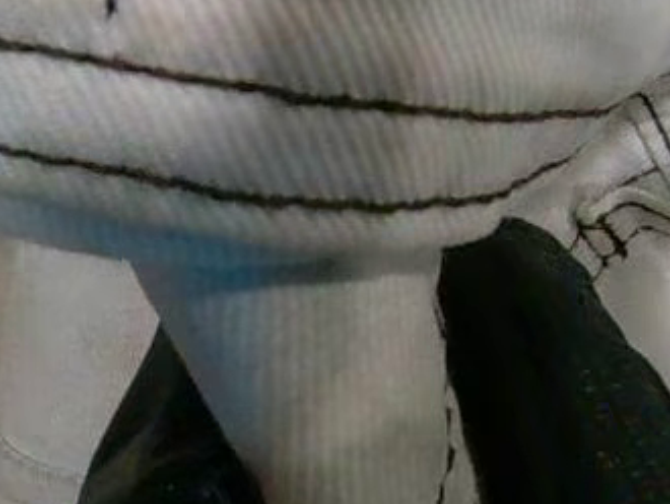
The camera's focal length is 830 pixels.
Looking through the camera, the surface at (553, 106) is about 63 millimeters away.
The depth at the surface at (266, 307) is 56 millimeters.
From the look of it, the surface at (392, 411) is 59 millimeters from the camera.
The surface at (228, 405) sits 61 millimeters from the camera.
The actual distance between the surface at (266, 307) and the surface at (553, 106) is close to 27 millimeters.
